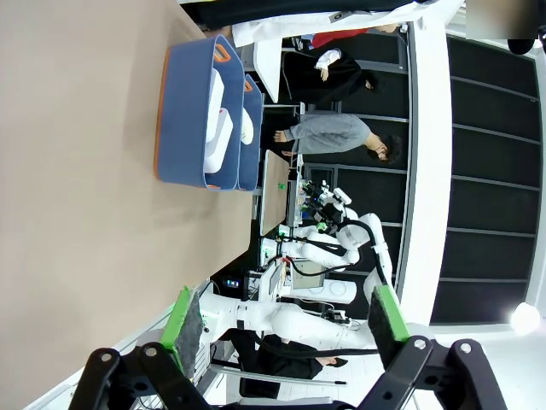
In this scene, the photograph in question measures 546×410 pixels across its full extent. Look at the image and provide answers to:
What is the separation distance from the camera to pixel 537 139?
141.11 inches

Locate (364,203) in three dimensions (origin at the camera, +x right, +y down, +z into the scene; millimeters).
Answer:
(1277, -264, 4464)

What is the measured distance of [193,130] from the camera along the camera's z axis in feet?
1.553

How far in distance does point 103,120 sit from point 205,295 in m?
0.839

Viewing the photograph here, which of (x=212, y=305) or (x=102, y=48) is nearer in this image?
(x=102, y=48)

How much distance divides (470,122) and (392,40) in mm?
1805

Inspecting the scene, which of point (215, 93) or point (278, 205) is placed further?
point (278, 205)

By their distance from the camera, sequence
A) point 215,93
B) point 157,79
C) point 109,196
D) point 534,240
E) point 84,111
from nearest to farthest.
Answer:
point 84,111, point 109,196, point 157,79, point 215,93, point 534,240

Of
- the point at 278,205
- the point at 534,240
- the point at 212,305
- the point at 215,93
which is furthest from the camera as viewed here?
the point at 534,240

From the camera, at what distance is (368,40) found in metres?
4.245

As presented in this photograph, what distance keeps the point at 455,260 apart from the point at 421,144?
1.757 meters

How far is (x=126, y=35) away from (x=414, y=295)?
4.533m

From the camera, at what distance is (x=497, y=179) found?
3.786 meters

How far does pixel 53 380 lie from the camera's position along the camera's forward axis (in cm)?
25.6

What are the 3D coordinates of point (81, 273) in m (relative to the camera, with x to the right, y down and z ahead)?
(-0.247, 0.065, 0.328)

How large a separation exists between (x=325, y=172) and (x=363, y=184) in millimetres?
602

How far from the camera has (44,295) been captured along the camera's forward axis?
0.262 m

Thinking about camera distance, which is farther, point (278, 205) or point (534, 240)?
point (534, 240)

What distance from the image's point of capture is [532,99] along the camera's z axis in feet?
11.670

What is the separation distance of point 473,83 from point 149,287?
17.010 feet

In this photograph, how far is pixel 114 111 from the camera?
1.215 feet

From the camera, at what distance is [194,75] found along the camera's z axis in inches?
18.53

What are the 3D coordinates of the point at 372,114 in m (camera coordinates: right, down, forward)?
(1.413, -1.611, 4.333)
